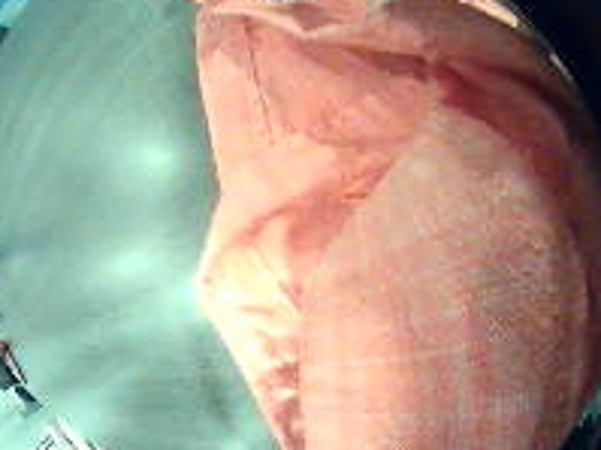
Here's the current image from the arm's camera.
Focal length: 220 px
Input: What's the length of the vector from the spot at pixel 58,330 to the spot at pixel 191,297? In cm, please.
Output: 25.6 cm
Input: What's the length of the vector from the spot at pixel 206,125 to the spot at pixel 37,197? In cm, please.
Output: 23.3 cm
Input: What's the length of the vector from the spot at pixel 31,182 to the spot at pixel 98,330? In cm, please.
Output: 20.2 cm
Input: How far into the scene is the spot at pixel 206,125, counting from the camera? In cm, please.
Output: 11.6 cm
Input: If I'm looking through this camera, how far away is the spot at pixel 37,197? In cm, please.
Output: 14.4 cm
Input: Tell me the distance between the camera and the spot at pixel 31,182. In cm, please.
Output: 14.5 cm
